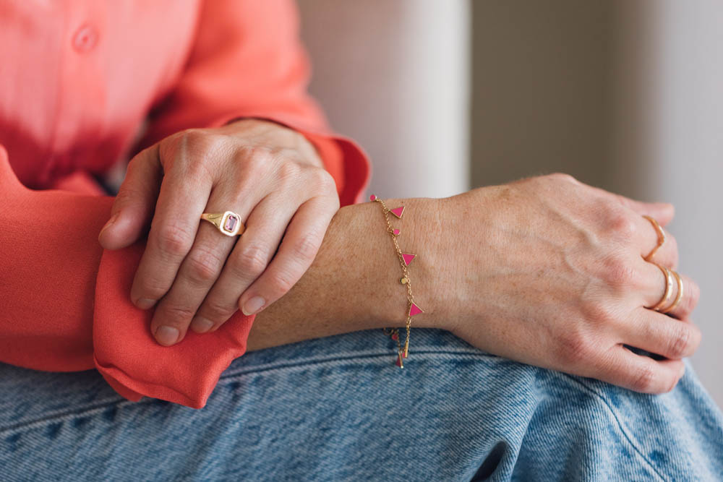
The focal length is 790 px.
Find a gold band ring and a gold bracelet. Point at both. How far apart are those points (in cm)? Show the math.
Gold band ring: pixel (666, 289), depth ≈ 33.0 cm
Gold bracelet: pixel (402, 280), depth ≈ 31.5 cm
Offset in the image plane ≈ 11.2 cm
Depth offset = 33.0 - 31.5 = 1.5 cm
Total distance = sqrt(offset in the image plane^2 + depth offset^2) = sqrt(11.2^2 + 1.5^2) = 11.3 cm
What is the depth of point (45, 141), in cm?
38.5
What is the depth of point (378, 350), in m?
0.32
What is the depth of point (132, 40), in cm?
40.7
